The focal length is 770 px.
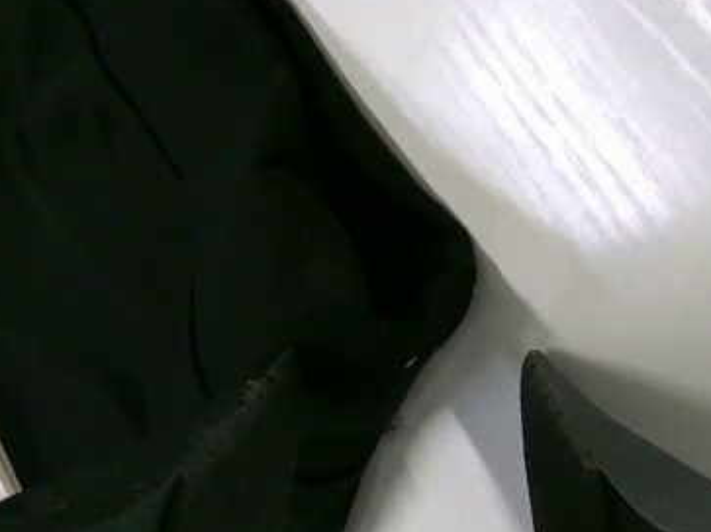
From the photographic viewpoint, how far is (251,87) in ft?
0.605

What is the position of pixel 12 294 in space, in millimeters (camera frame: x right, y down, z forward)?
(-149, 12, 352)

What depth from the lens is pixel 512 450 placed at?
0.513 ft

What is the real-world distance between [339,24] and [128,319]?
0.143 meters

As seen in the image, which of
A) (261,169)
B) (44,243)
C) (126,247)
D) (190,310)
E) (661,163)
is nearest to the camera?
(661,163)

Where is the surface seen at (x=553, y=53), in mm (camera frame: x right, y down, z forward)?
(33, -36, 127)

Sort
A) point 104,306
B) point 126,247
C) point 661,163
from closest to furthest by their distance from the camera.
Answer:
point 661,163, point 126,247, point 104,306

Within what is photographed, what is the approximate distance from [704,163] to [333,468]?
115 millimetres

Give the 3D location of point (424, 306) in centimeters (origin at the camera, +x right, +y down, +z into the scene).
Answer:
(1.4, 0.8, 15.2)

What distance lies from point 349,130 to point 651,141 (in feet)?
0.224

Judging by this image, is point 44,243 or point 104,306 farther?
point 44,243

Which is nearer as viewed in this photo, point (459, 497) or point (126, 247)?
point (459, 497)

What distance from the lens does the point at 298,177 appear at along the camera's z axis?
0.167m

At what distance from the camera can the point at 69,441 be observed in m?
0.343

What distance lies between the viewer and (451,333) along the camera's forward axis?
0.506 ft

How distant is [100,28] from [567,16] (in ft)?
0.521

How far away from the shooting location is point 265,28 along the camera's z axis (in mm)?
178

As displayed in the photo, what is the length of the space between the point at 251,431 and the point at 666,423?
0.070 meters

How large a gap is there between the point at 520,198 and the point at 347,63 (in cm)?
5.2

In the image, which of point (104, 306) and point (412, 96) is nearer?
point (412, 96)

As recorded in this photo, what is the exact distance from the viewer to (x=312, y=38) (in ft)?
0.565

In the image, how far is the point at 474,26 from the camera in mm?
138

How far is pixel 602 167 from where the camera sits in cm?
12.5
